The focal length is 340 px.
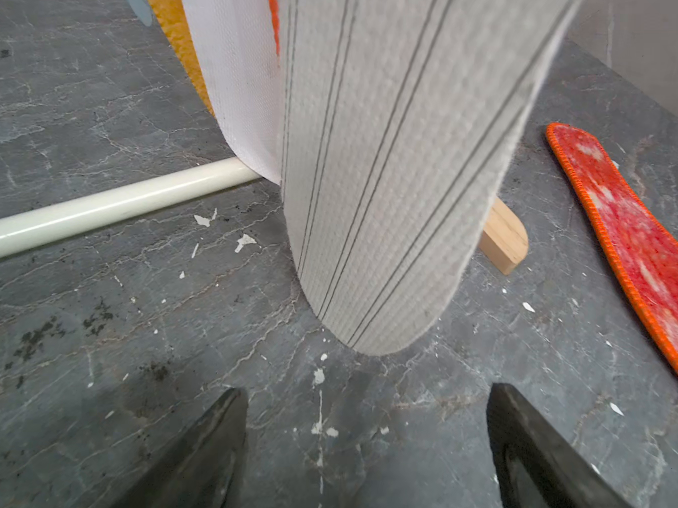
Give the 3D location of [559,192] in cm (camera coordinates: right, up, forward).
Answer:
(16.7, 4.4, 23.9)

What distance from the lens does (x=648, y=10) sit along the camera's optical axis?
1.267ft

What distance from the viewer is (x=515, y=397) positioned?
0.08 meters

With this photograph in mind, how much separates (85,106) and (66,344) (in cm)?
14.2

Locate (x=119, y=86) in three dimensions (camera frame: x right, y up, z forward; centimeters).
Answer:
(-14.0, 10.2, 22.3)

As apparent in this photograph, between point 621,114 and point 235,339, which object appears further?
point 621,114

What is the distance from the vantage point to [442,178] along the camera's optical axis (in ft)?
0.21

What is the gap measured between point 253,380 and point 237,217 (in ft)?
0.26

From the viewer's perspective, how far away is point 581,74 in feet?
1.19

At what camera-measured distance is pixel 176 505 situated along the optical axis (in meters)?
0.07

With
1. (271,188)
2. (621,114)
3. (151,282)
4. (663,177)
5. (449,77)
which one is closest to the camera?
(449,77)

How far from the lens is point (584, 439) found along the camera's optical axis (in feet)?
0.49

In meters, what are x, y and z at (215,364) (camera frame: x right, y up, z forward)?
(-0.049, -0.041, 0.145)

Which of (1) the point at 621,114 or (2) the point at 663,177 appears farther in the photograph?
(1) the point at 621,114

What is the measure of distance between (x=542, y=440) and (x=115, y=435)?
134 millimetres

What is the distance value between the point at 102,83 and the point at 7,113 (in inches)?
1.95

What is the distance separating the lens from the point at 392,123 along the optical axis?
0.218 feet

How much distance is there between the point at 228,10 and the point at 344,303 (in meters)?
0.10

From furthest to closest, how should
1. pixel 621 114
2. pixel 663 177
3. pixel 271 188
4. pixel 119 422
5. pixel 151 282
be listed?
pixel 621 114 → pixel 663 177 → pixel 271 188 → pixel 151 282 → pixel 119 422

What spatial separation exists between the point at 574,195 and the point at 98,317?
298 millimetres

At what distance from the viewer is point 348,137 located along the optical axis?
0.260 ft

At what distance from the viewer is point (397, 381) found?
15.1 cm
